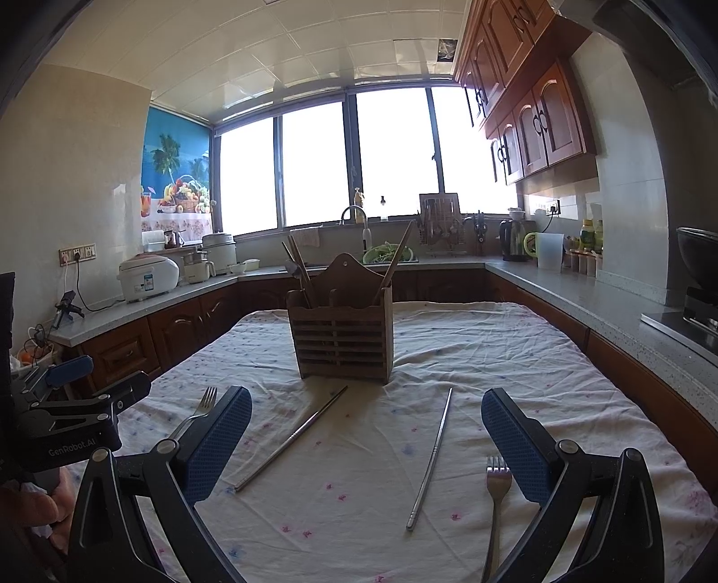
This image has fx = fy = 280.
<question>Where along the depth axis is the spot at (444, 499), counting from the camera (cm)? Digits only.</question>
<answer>18.5</answer>
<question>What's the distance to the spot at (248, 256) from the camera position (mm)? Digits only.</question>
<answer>2133</answer>
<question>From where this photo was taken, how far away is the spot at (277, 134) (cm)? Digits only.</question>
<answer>199.2</answer>
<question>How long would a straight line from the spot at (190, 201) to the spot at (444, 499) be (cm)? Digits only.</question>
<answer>251.7</answer>
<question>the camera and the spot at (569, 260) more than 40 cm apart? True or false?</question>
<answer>true</answer>
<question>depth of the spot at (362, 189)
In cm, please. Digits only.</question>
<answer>201.2</answer>
